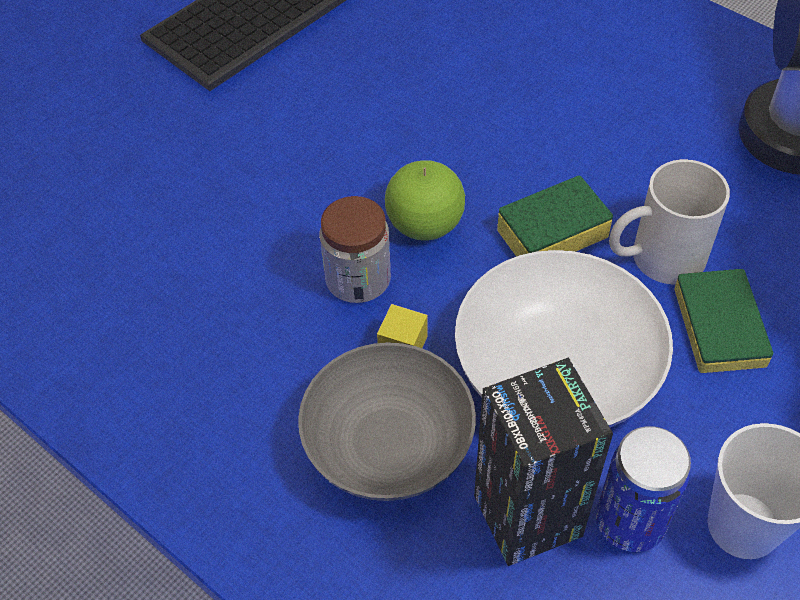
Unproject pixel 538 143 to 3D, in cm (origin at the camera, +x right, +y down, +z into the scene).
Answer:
(15.5, -17.6, 119.7)

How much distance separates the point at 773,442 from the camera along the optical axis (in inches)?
34.62

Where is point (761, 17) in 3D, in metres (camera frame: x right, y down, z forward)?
(0.901, -0.704, 2.660)

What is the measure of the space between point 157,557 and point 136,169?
0.91 meters

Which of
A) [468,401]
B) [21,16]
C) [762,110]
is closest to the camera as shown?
[468,401]

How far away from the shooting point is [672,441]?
0.84 m

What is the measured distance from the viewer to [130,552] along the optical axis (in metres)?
1.87

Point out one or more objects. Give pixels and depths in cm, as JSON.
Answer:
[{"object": "jar", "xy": [355, 249], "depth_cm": 100.2}, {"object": "bowl", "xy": [564, 322], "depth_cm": 104.9}]

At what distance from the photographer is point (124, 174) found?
118.3cm

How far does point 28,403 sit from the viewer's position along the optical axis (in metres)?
1.01

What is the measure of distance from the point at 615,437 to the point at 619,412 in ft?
0.09

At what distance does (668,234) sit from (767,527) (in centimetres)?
30.9

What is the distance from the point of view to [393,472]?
958mm

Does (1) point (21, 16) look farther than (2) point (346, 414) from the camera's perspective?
Yes

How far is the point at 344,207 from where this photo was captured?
40.23 inches

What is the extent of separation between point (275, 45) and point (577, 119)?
14.81 inches

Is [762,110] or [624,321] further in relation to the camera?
[762,110]

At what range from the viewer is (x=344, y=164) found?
118.5cm
